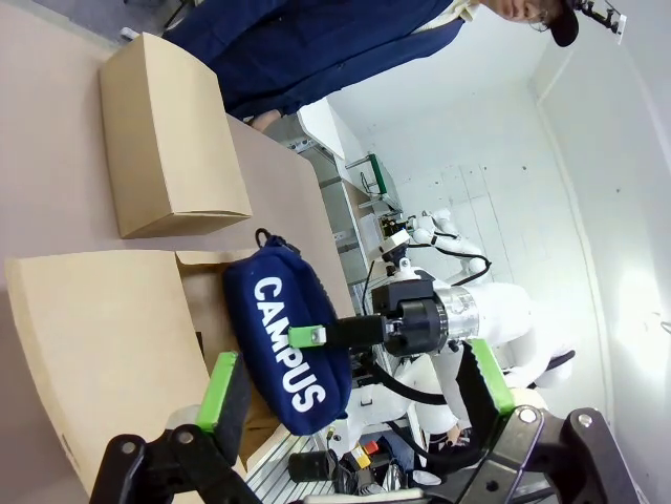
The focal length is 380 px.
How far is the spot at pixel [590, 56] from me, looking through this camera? 2.22 m
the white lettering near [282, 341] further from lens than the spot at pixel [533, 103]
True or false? False
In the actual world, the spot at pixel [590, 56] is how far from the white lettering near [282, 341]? 3.24 m
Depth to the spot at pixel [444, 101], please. 3.39 m
